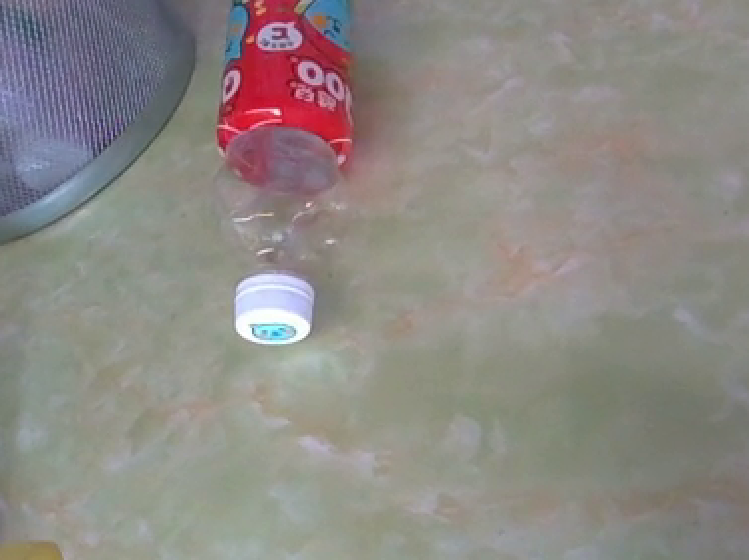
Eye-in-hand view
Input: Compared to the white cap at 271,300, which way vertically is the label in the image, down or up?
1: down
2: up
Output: 2
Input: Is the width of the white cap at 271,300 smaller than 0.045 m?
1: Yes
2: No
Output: 1
